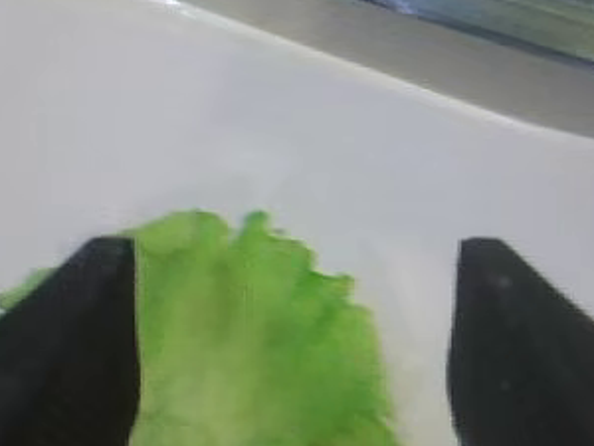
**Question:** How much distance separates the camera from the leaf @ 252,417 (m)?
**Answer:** 0.215 meters

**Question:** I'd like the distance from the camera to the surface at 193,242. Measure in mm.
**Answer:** 237 millimeters

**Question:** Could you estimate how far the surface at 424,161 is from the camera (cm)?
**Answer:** 24.0 centimeters

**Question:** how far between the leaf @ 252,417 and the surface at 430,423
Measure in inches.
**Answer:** 1.5 inches

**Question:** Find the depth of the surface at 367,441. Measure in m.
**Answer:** 0.209 meters

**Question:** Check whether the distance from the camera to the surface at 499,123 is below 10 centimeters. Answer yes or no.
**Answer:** no

